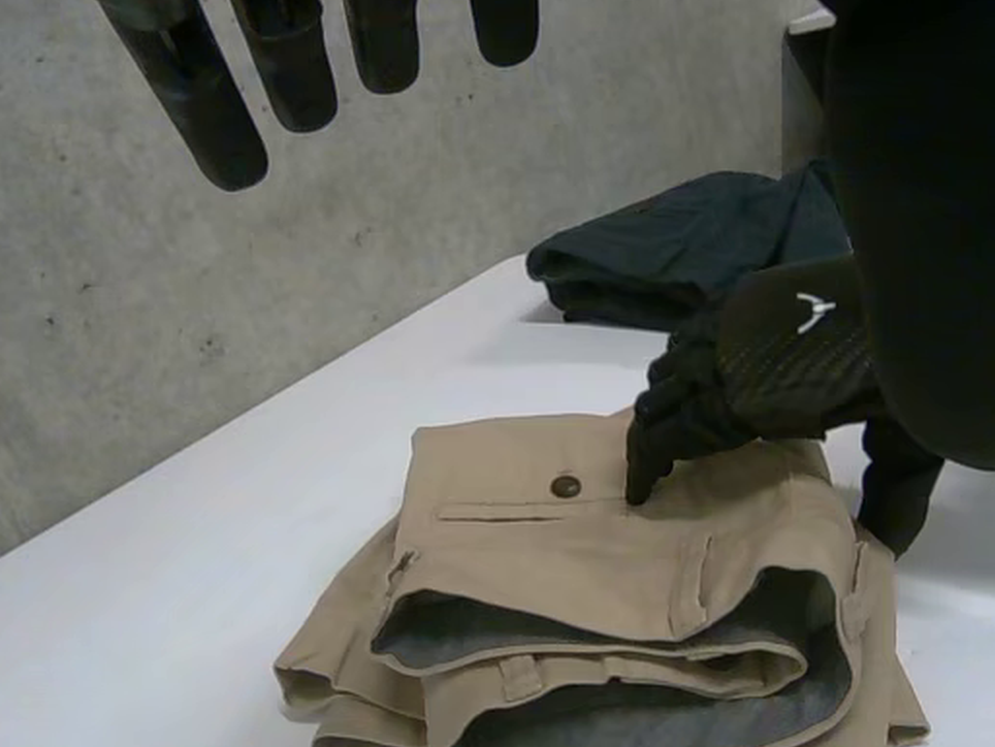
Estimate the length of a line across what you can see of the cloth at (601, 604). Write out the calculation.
Real size ~ 25.6 cm
Edges: (294, 638), (892, 573)
Size in pixels = sqrt((892 - 294)**2 + (638 - 573)**2) = 602 px
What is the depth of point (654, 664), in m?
0.256
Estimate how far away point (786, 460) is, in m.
0.322
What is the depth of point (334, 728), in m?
0.307
